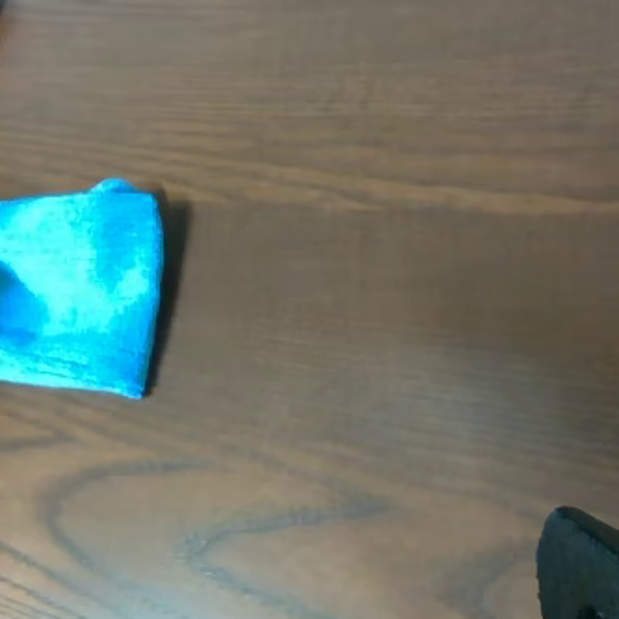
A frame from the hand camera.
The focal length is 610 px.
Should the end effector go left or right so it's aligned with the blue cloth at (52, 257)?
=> left
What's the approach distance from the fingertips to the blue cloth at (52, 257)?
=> ~30.2 cm
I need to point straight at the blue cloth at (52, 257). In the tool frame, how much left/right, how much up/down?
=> left: 12.3 cm and down: 4.7 cm
